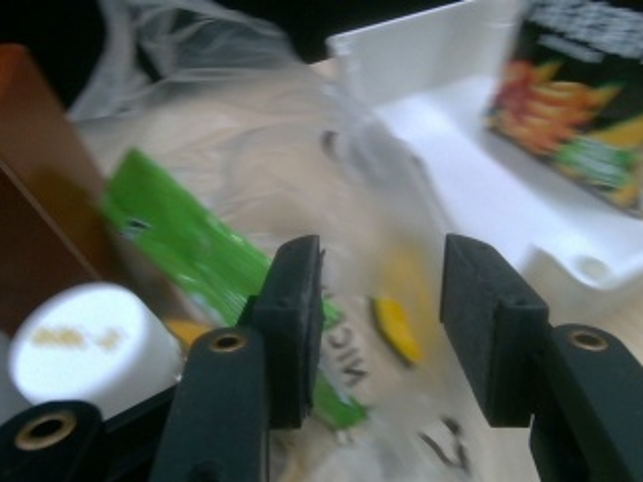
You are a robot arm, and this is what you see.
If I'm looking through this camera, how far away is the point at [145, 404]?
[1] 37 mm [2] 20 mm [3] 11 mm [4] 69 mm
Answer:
4
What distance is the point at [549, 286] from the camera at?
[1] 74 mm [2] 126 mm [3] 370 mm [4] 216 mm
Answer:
4
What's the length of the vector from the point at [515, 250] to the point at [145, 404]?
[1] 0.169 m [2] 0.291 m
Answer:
2
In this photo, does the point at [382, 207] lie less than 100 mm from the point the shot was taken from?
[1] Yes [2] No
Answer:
2
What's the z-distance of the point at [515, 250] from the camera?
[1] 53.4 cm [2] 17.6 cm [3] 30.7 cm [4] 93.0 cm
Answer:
3
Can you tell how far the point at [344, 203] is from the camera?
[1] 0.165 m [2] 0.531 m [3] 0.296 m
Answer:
3
